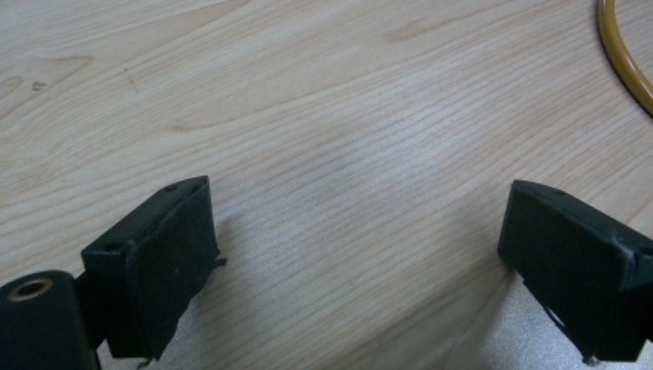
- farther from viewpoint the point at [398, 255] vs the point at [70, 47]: The point at [70, 47]
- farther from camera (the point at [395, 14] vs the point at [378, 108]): The point at [395, 14]
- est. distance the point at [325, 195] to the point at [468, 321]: 6.8 centimeters
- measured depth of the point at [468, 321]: 11.5 centimeters
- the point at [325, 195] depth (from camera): 13.3 centimeters
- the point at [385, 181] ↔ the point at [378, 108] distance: 3.6 centimeters
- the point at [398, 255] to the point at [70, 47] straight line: 18.2 centimeters
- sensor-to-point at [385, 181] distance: 13.6 centimeters
